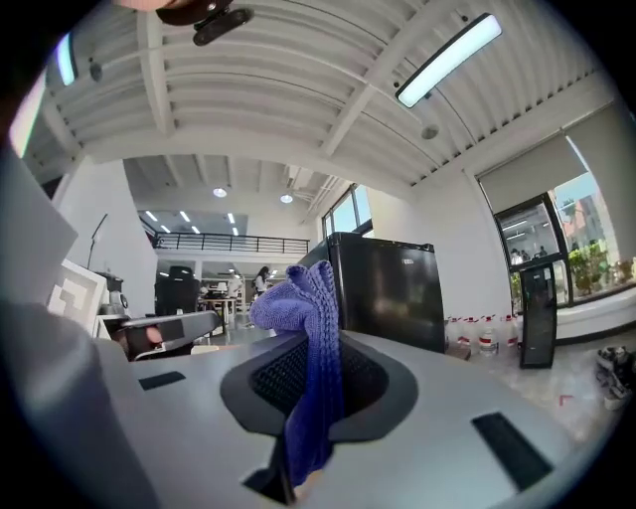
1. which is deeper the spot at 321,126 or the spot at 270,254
Comparing the spot at 321,126 with the spot at 270,254, the object at greater depth is the spot at 270,254.
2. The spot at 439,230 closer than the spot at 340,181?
yes
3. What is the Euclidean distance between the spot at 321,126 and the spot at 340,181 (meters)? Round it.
The distance of the spot at 321,126 from the spot at 340,181 is about 3.9 m.
